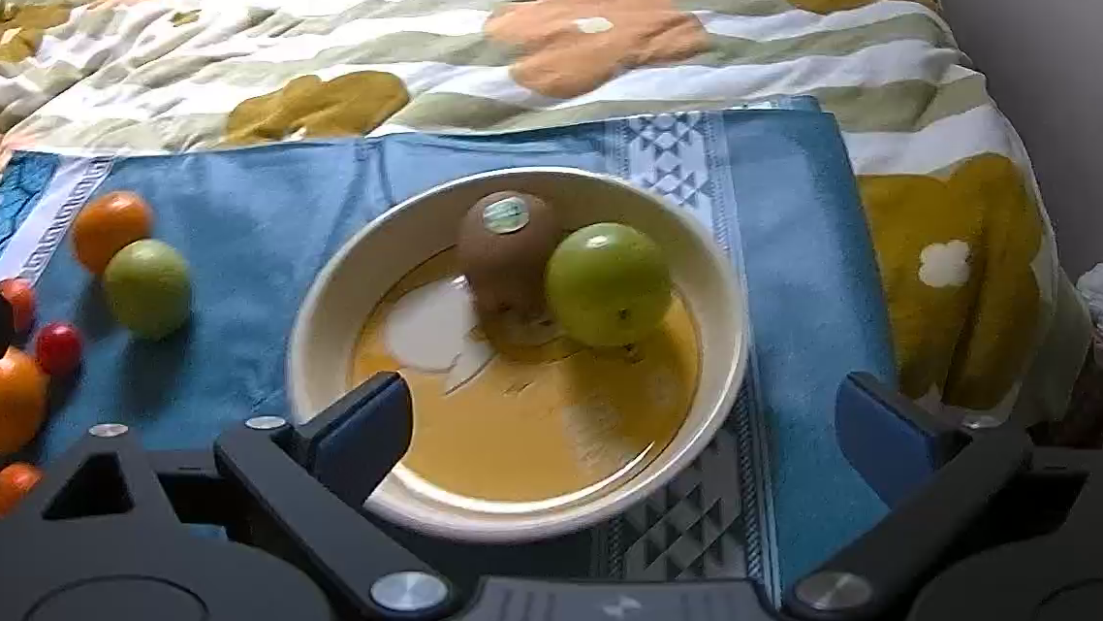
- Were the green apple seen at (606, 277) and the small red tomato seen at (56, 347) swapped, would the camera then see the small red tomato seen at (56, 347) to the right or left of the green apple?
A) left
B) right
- B
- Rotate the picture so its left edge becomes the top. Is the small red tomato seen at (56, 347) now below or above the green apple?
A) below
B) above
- B
